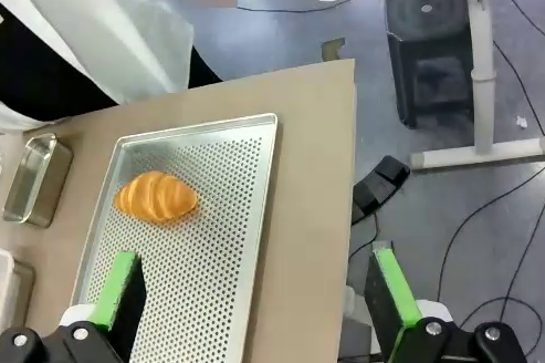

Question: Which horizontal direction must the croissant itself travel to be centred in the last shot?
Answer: Right.

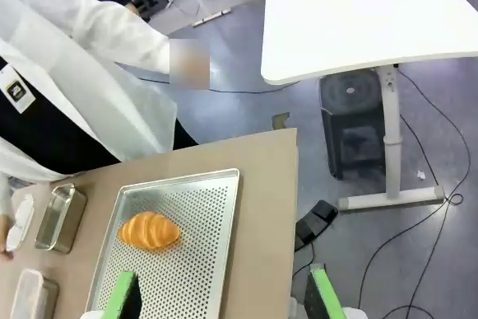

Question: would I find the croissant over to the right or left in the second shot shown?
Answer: Left.

